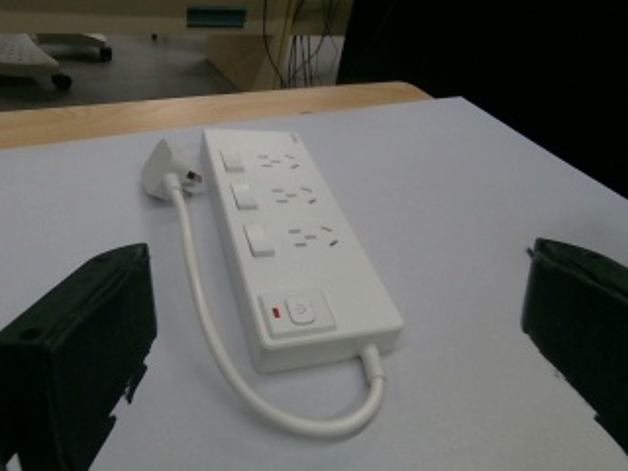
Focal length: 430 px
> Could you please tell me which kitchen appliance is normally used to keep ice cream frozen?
A freezer
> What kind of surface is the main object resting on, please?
A pale, flat tabletop
> Give me the range from the camera to the strip located at x=289, y=244.
27.2 centimeters
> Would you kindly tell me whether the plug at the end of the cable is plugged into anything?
No, the plug is lying loose and is not plugged into anything.
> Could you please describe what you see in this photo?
A white power strip with three switched outlets and a separate power button lies on a pale tabletop, with its cable curving around to a plug beside it. Two black gripper fingers show at the left and right edges. In the background there are a wooden edge, another desk, some hanging cables and parts of wheeled chair bases.
